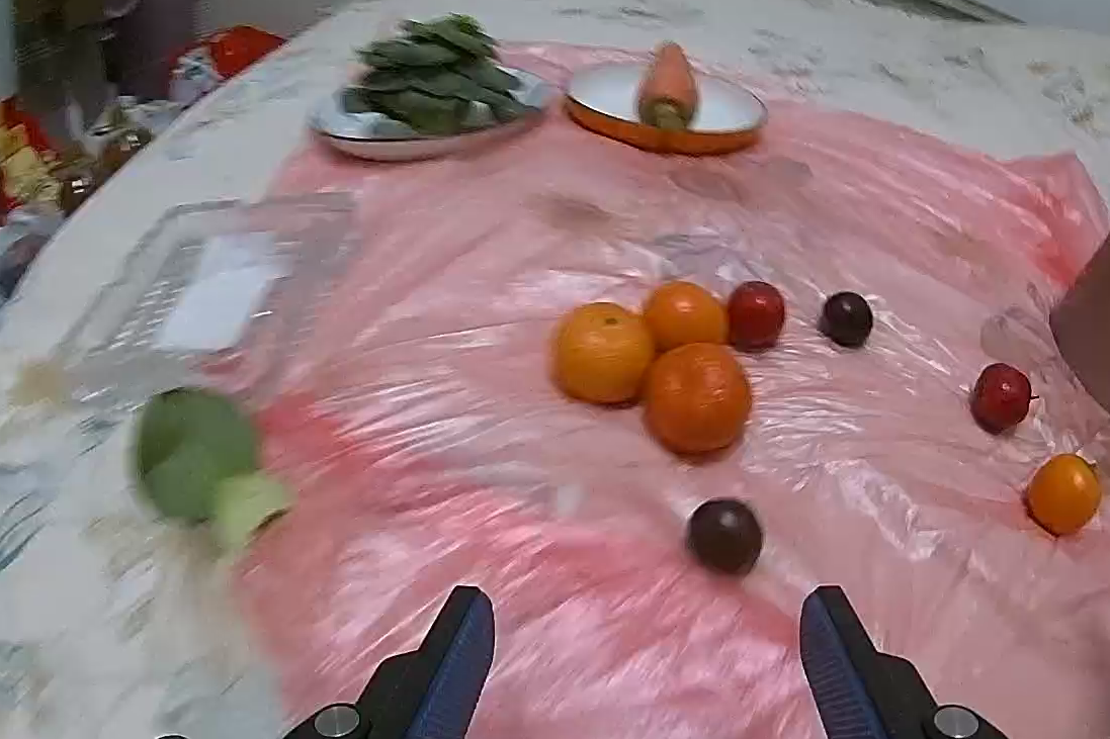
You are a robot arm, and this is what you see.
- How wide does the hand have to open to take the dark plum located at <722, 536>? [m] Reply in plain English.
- The dark plum located at <722, 536> has a width of 0.03m.
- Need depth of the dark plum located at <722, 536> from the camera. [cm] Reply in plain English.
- From the lens, the dark plum located at <722, 536> is about 21cm away.
